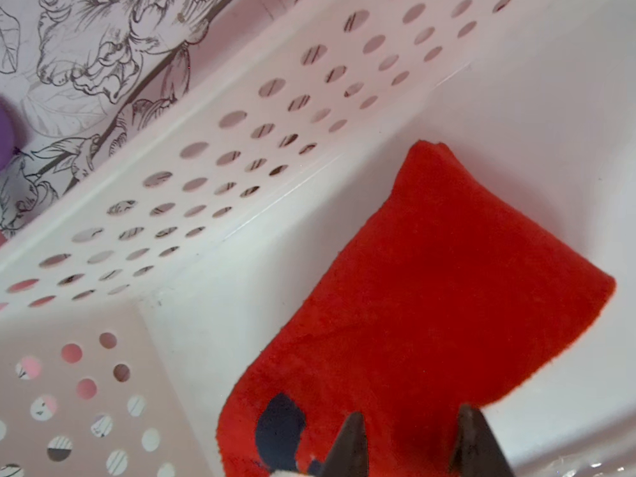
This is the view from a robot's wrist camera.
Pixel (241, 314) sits 210 mm from the camera.
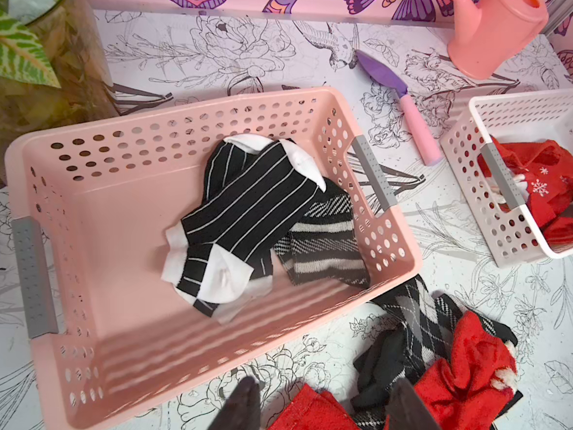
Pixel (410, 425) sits 71 mm from the camera.
